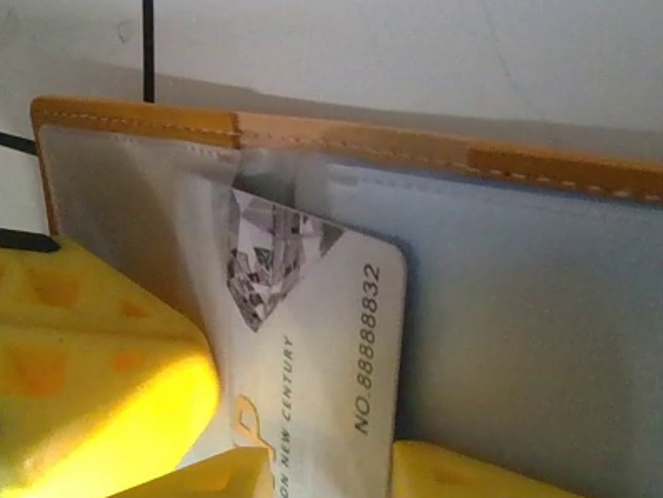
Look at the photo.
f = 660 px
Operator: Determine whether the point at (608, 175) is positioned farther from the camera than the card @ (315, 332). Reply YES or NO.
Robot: NO
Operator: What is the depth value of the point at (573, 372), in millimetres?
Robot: I'd say 78 mm.
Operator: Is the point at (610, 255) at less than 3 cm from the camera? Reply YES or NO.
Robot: NO
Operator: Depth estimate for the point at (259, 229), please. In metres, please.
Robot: Its depth is about 0.104 m.
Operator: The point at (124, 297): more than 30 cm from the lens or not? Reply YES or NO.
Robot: NO
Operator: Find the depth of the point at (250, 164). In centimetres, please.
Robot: Its depth is about 10.4 cm.
